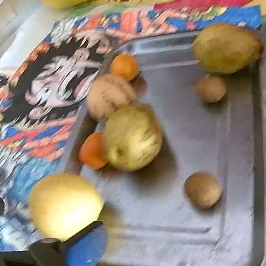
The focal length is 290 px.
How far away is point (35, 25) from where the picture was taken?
22.06 inches

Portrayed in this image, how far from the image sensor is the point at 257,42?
26.2 centimetres

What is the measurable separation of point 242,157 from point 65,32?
0.391 metres

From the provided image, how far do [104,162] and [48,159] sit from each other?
8.3cm

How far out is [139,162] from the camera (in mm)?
236

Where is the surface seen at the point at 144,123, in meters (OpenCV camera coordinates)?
(0.009, -0.008, 0.233)

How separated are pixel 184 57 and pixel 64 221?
0.234 m

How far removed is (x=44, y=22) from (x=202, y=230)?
518 mm

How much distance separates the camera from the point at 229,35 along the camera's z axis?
0.262 metres

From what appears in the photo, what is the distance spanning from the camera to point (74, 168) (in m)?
0.287

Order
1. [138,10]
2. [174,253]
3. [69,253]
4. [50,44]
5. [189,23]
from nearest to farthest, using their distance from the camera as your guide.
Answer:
[69,253] → [174,253] → [189,23] → [138,10] → [50,44]

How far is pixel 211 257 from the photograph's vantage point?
193 millimetres

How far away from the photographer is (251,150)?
0.235m

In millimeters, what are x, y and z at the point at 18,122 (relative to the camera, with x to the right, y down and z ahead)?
(-158, -16, 377)

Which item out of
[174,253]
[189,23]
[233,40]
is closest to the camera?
[174,253]

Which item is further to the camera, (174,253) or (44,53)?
(44,53)

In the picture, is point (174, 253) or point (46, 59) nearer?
point (174, 253)

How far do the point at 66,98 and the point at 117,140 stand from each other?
16.6 centimetres

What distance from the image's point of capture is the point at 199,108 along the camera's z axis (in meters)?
0.284

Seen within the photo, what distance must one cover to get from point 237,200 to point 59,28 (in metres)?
0.438

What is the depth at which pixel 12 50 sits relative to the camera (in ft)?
1.734

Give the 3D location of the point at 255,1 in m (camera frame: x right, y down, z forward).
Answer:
(0.181, -0.213, 0.395)

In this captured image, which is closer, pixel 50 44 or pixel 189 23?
pixel 189 23
